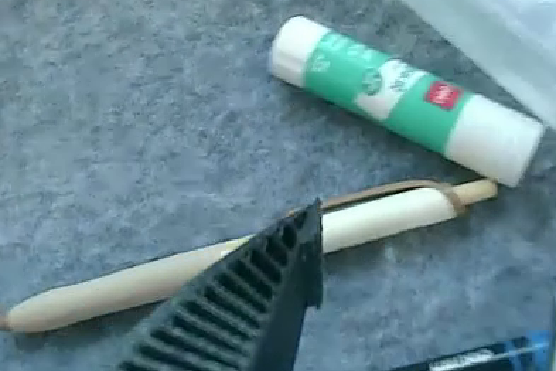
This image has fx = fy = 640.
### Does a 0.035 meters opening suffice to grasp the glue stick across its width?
yep

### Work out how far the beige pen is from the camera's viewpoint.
approximately 0.173 meters

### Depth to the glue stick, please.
approximately 0.172 meters

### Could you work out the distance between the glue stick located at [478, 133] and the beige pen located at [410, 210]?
approximately 0.028 meters

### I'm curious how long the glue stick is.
approximately 0.080 meters

